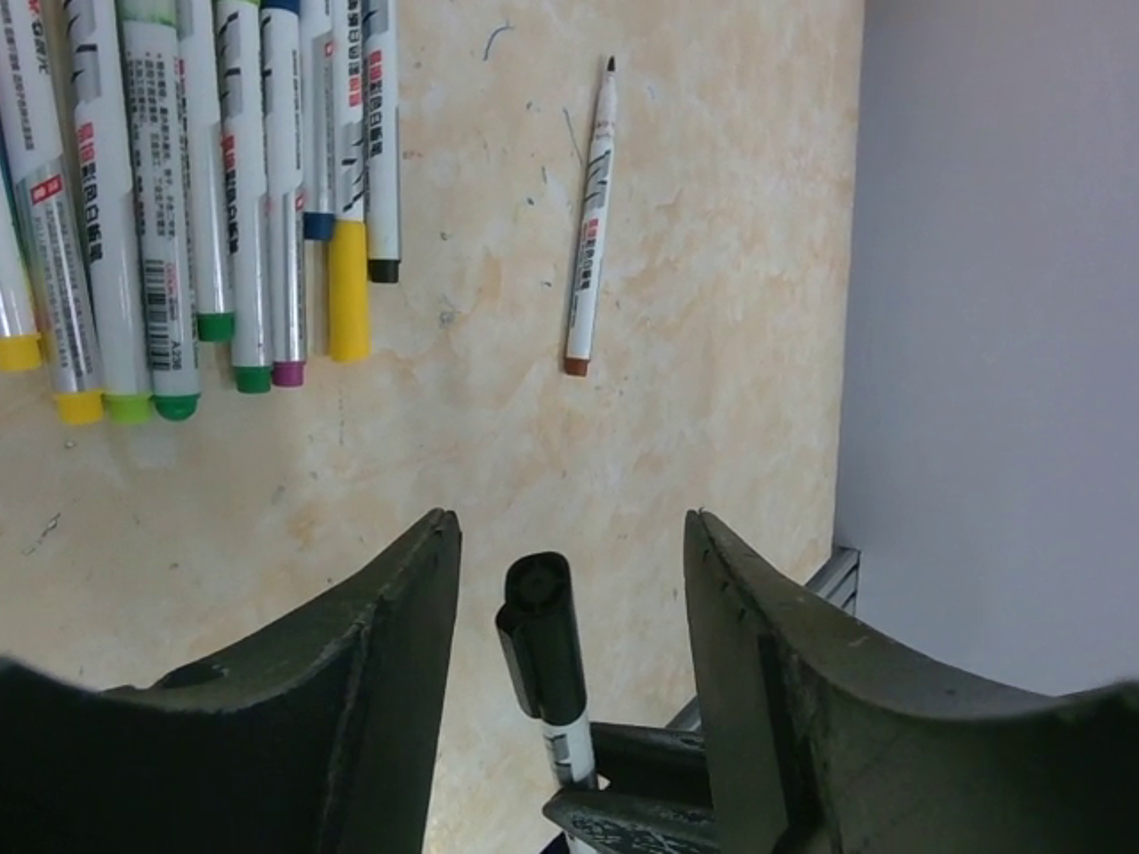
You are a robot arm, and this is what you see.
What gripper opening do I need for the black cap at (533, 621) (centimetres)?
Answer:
1.3 centimetres.
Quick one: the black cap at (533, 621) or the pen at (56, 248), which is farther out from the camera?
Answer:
The pen.
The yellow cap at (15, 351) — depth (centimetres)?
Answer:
16.4 centimetres.
